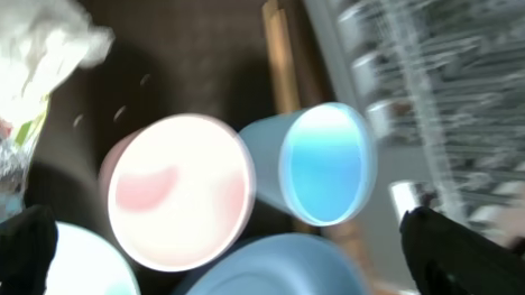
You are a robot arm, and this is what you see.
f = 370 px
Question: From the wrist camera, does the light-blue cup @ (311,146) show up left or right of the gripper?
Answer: Right

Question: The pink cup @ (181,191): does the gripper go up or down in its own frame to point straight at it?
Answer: Down

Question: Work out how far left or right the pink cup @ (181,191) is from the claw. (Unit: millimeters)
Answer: Left by 31 mm

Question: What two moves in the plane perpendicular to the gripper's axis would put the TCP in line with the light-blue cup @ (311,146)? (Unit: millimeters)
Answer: Right by 59 mm and down by 81 mm

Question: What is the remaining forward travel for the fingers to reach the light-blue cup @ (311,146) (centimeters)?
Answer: 16 cm

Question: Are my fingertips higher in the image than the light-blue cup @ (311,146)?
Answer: No

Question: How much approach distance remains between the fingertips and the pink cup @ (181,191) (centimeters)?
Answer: 11 cm

